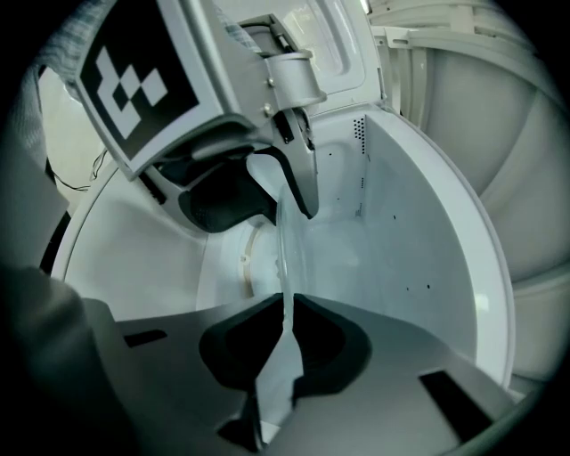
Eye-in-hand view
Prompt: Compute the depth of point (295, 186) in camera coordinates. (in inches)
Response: Roughly 4.6 in.

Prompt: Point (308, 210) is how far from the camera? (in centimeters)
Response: Somewhere near 12.8 cm.

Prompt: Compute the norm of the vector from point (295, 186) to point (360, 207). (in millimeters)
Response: It comes to 235 mm.

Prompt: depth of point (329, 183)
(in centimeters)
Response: Roughly 24.4 cm from the viewpoint.

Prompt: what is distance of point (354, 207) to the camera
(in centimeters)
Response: The depth is 29.3 cm.

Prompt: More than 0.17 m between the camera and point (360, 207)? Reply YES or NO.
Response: YES

